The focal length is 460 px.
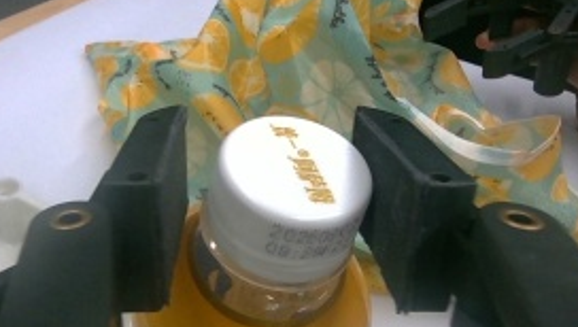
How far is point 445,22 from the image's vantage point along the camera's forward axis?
1.215 feet

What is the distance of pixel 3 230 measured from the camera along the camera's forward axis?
23.6cm

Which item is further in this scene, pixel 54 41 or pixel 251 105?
pixel 54 41

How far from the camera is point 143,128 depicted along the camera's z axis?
9.8 cm

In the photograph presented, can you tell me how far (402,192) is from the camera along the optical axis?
0.09 m

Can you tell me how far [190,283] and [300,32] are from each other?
6.47 inches

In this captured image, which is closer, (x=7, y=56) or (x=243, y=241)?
(x=243, y=241)

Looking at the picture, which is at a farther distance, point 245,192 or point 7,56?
point 7,56

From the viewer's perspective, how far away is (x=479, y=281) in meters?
0.07

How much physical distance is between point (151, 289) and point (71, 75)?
343mm

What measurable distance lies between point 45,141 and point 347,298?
0.28 m

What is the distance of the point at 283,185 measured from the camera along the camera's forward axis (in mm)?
87

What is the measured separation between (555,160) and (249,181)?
0.24m

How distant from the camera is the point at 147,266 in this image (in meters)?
0.08

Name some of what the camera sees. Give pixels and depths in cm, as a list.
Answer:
- white cap (290, 179): 8.9 cm

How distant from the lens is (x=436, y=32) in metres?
0.37

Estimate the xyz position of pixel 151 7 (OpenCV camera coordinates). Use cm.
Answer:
(-15.1, -17.2, 49.0)

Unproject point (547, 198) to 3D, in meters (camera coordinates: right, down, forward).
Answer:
(0.142, 0.019, 0.272)
